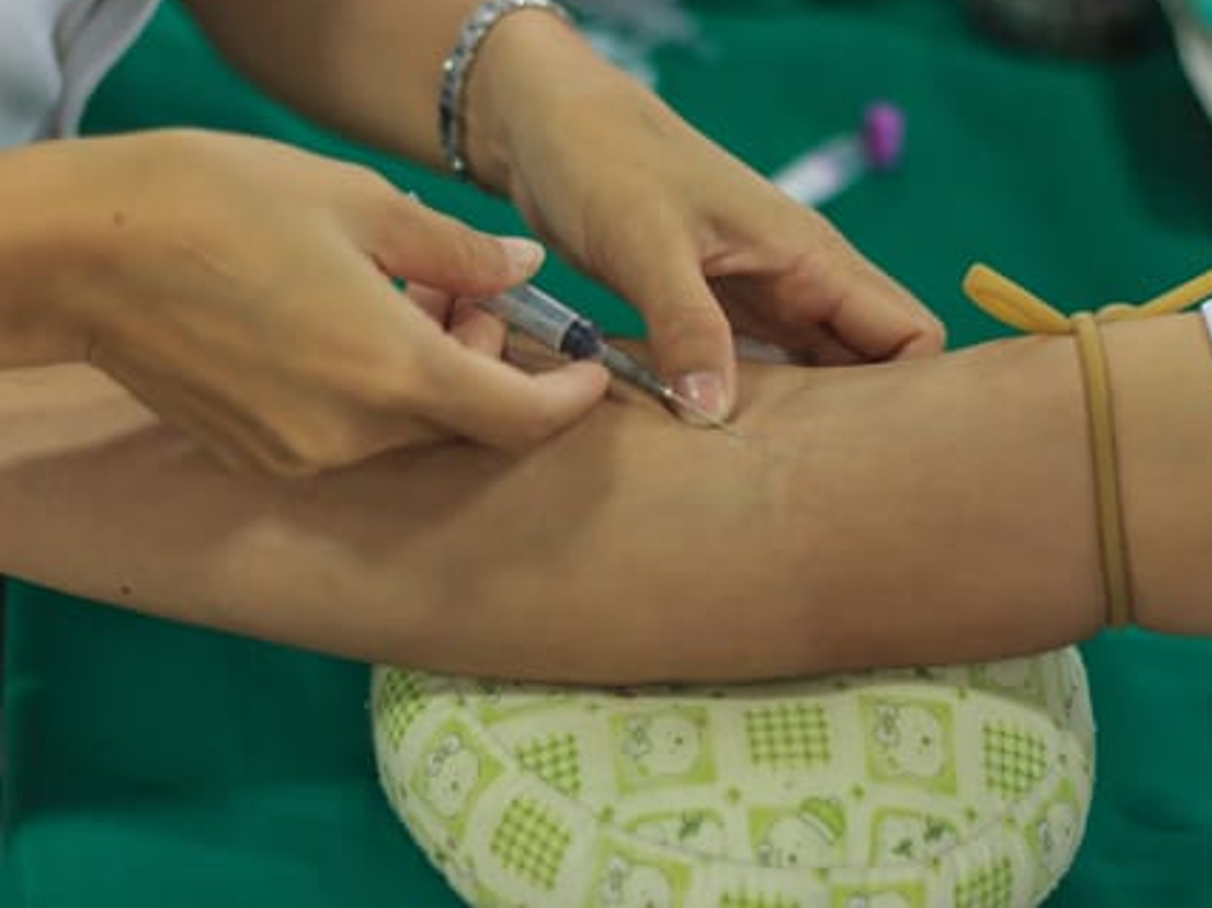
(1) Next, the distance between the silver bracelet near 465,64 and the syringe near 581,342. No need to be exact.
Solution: Somewhere around 15 centimeters.
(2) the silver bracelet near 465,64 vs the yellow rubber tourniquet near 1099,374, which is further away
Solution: The silver bracelet is further away.
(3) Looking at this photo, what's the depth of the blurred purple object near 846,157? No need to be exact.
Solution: Roughly 111 centimeters from the viewpoint.
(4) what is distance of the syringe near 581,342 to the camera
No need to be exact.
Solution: 80 centimeters.
